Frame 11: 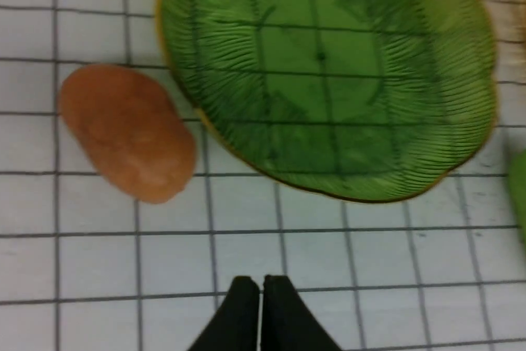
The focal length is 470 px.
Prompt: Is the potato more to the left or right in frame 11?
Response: left

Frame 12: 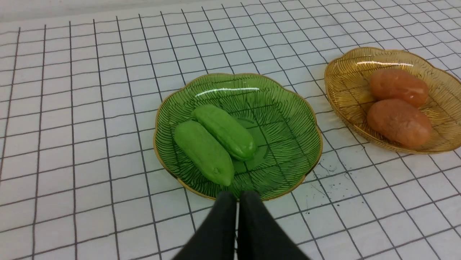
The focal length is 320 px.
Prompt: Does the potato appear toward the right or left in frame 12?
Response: right

